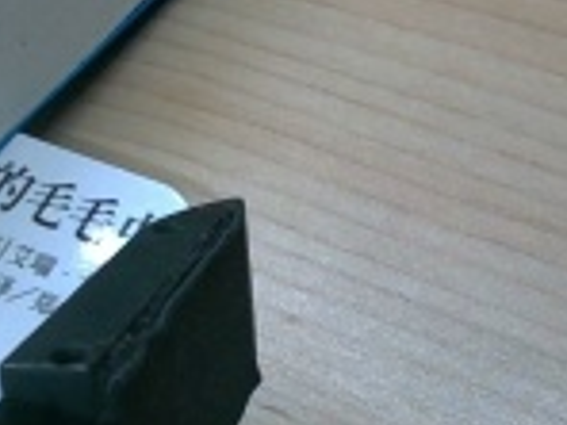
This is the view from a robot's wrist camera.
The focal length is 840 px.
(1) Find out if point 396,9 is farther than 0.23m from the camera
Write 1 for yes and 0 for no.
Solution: 0
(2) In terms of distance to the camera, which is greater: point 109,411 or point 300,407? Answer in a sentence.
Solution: Point 300,407 is more distant.
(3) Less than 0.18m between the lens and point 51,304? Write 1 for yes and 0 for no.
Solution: 1
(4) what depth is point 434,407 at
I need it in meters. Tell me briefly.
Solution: Somewhere near 0.123m.
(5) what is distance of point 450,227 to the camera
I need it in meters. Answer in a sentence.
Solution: It's roughly 0.137m from the lens.
